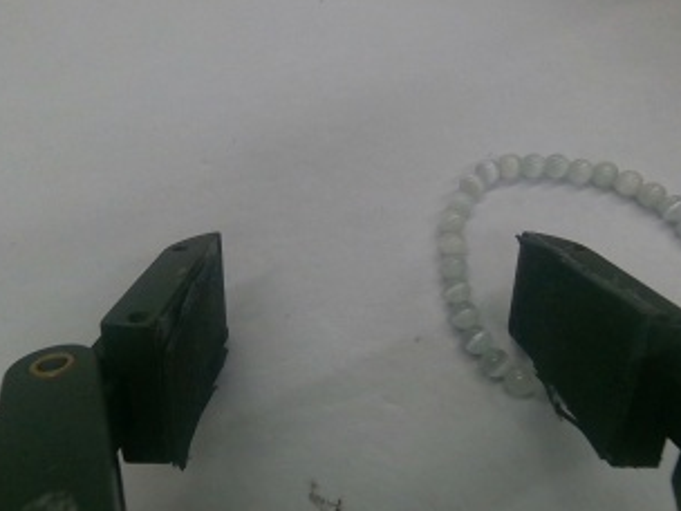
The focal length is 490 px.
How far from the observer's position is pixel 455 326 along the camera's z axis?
0.106 meters

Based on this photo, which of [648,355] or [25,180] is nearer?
[648,355]

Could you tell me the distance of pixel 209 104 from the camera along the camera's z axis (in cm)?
13.5

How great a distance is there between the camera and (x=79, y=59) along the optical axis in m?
0.143

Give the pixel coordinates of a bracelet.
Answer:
[605,175]

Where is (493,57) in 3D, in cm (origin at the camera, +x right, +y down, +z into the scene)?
(4.5, -5.8, 14.4)

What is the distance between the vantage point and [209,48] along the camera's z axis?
14.5 centimetres

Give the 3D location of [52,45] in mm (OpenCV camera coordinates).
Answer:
(-90, -65, 146)

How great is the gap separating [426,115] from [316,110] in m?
0.030

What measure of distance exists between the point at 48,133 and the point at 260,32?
0.226ft

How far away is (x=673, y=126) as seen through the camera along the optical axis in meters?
0.133

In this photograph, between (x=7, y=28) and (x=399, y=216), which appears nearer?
(x=399, y=216)

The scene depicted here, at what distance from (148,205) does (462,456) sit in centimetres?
9.2

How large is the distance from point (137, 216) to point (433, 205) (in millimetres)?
73

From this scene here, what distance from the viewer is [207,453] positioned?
0.307 feet

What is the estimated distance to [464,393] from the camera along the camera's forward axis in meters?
0.100

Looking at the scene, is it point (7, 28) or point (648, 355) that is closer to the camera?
point (648, 355)

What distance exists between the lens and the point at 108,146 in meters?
0.128
